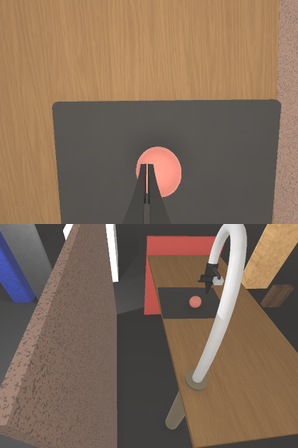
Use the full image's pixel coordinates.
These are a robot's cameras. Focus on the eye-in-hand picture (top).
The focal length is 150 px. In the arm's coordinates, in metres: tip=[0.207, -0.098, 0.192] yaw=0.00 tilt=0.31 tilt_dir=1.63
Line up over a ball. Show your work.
Ball: at (162, 169)
Spot straight below the gripper: (148, 118)
Gap right in the image ~ 0.019 m
Gap up in the image ~ -0.050 m
Image right, in the arm's axes = (cos(yaw), sin(yaw)) = (cos(0.00), sin(0.00)) = (1.000, 0.000)
Image up, in the arm's axes = (-sin(yaw), cos(yaw)) = (0.000, 1.000)
Move = gap right * image right + gap up * image up = 0.019 * (1.000, 0.000) + (-0.050) * (0.000, 1.000) = (0.019, -0.050) m
New position = tip + move = (0.207, -0.098) + (0.019, -0.050) = (0.226, -0.148) m
Distance to move = sqrt(0.019**2 + (-0.050)**2) = 0.053 m
Lined up before the move (within 0.02 m)? 0.053 >= 0.02, so no
